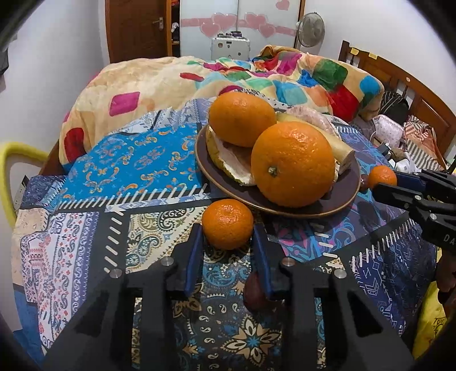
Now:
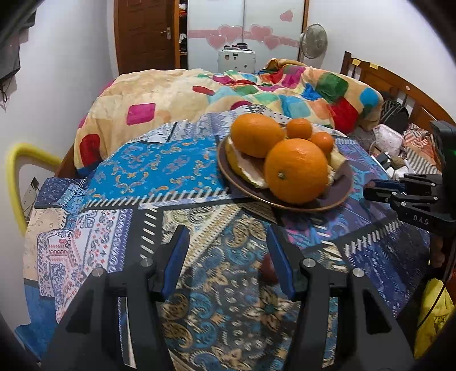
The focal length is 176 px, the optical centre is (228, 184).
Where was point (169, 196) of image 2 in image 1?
[138, 196]
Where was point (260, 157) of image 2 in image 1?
[247, 146]
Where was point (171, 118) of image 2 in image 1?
[155, 106]
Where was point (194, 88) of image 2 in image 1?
[182, 74]
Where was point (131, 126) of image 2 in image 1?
[114, 117]
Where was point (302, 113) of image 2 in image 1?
[298, 100]
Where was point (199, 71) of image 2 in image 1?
[190, 58]
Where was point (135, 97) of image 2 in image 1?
[119, 87]
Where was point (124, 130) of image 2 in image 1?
[106, 122]
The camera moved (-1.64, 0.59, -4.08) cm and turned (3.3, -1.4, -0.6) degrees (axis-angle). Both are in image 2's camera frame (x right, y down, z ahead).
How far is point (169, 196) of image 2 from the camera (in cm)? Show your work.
Same point in image 1: (138, 196)
Lens distortion: too large to triangulate
Estimated depth: about 20.0 cm
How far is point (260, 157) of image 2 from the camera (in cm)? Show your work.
Same point in image 1: (247, 146)
Lens distortion: small
Without the rotation = (247, 146) rotated by (-3.3, 1.4, 0.6) degrees = (251, 157)
Disparity in x = 251 - 260 = -9 px, too small to triangulate
Estimated depth: about 19.6 cm
